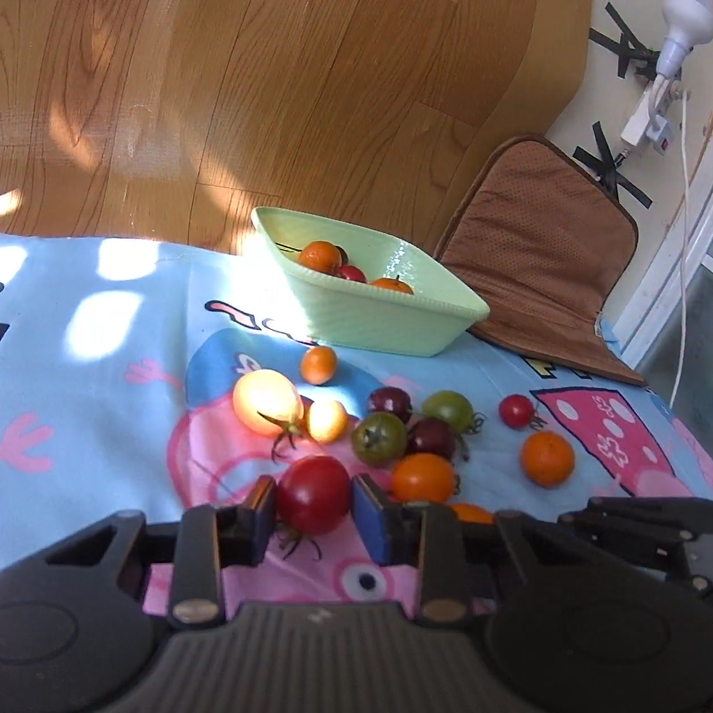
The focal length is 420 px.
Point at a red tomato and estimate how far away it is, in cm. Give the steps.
Pixel: (313, 493)
Edge pixels: (314, 456), (314, 536)
Apparent span = 536 - 456 = 80 px
Physical span: about 3.0 cm
Depth = focal length * physical span / apparent span = 420 * 3.0 / 80 = 15.8 cm
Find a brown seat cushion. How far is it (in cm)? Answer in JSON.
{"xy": [541, 248], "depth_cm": 48.6}
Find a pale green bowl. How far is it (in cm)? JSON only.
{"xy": [383, 316], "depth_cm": 27.4}
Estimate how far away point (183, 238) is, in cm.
37.8
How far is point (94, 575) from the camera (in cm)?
6.3
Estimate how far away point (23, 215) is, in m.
0.30
